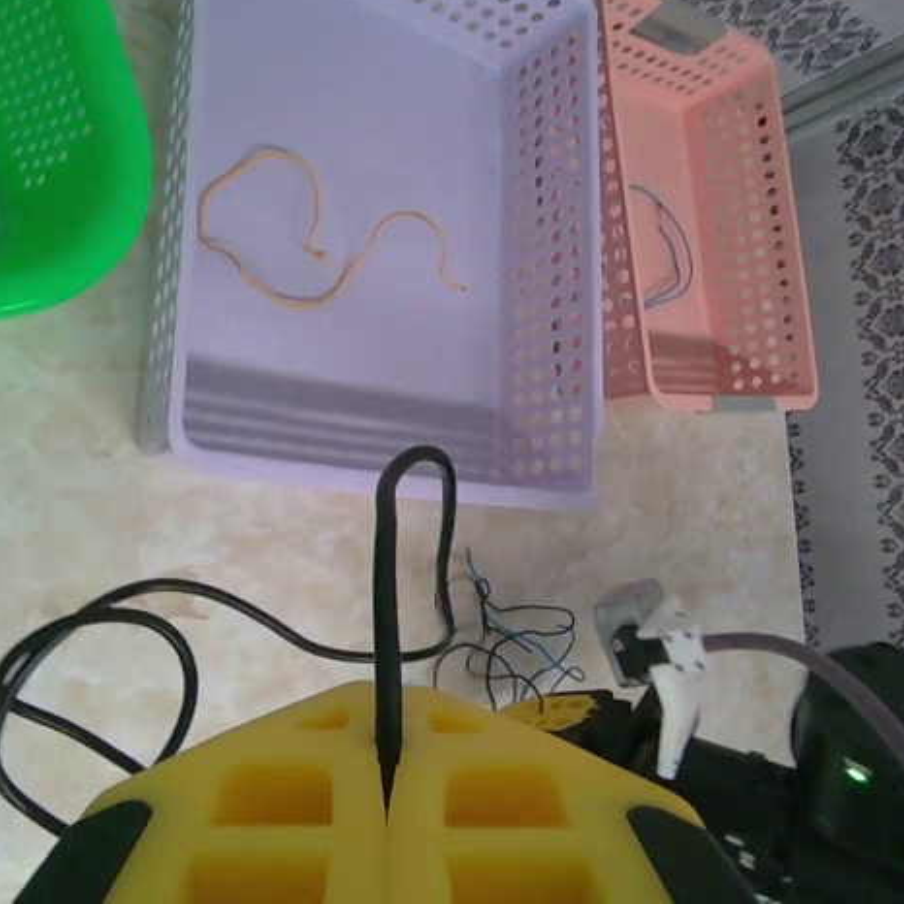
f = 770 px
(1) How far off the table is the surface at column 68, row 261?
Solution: 96 millimeters
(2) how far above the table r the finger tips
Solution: 298 millimeters
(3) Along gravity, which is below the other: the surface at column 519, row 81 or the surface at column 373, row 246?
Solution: the surface at column 373, row 246
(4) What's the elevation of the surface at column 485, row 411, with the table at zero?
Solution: 0 millimeters
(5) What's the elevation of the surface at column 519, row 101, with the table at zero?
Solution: 22 millimeters
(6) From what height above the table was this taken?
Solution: 379 millimeters
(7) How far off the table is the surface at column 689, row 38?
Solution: 66 millimeters
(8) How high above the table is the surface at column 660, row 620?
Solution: 152 millimeters
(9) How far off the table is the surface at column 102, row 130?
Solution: 91 millimeters
